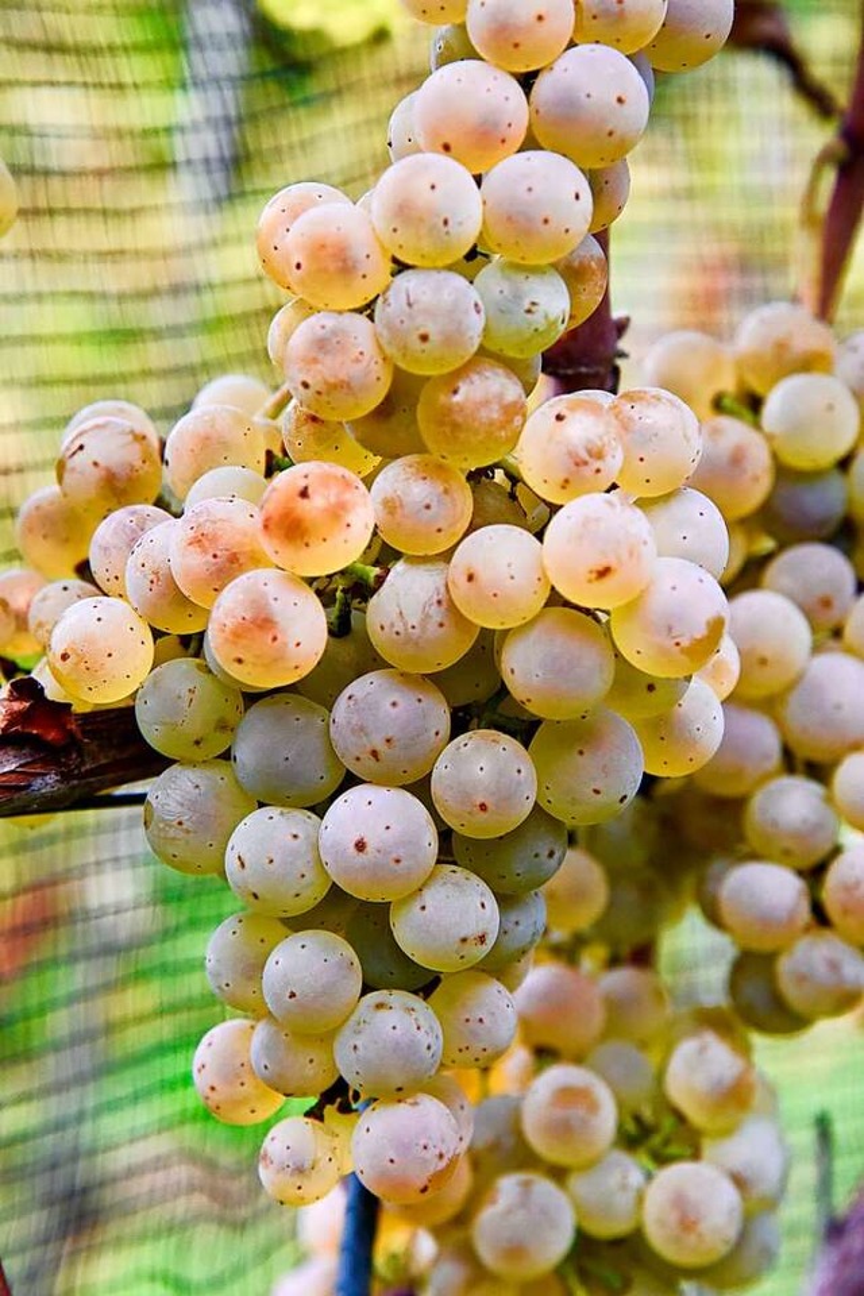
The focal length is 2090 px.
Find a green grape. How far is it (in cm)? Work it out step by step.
Position in the image: (590, 105)
Edge pixels: (586, 165), (593, 45)
Span in pixels = sqrt((593 - 586)^2 + (165 - 45)^2) = 120 px
Physical span ≈ 1.5 cm
Distance from the camera = focal length * physical span / span in pixels = 2090 * 1.5 / 120 = 26.1 cm
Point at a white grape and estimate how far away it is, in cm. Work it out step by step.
Position in the image: (378, 843)
Edge pixels: (332, 803), (423, 882)
Span in pixels = sqrt((423 - 332)^2 + (882 - 803)^2) = 121 px
Physical span ≈ 1.5 cm
Distance from the camera = focal length * physical span / span in pixels = 2090 * 1.5 / 121 = 25.9 cm
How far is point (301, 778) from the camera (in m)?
0.273
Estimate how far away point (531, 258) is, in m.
0.258
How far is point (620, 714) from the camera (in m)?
0.276
